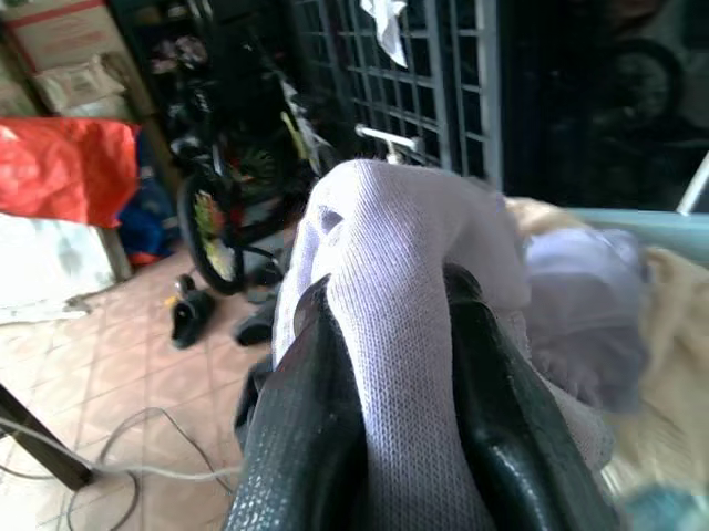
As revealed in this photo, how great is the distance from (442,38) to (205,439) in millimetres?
1063

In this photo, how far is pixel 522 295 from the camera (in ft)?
0.405

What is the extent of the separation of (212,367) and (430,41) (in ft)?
3.219

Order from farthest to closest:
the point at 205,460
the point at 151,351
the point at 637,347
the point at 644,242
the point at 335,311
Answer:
the point at 151,351, the point at 205,460, the point at 644,242, the point at 637,347, the point at 335,311

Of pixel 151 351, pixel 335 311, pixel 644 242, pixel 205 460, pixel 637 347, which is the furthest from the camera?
pixel 151 351

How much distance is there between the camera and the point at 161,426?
3.550 ft

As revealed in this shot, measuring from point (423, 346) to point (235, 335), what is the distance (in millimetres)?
1204

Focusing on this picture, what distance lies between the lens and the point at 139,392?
1187mm

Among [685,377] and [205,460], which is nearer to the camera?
[685,377]

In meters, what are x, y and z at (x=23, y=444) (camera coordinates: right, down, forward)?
(-0.664, 0.369, 0.912)

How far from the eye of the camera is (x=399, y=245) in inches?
2.76

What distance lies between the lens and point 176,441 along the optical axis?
103.5 cm

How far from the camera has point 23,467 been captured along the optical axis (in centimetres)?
107.6

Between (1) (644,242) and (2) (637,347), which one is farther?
(1) (644,242)

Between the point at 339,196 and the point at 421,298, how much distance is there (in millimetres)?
31

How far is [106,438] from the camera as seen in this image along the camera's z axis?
108.5 centimetres

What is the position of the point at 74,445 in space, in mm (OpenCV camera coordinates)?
(-673, 445, 1090)

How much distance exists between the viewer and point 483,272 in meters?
0.109

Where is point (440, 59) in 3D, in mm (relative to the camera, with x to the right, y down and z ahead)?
(202, -471, 1051)

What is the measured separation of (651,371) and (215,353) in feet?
3.781

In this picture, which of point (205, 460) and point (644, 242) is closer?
point (644, 242)

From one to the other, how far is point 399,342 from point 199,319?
1354 mm

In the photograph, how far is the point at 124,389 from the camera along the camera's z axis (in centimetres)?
120.1
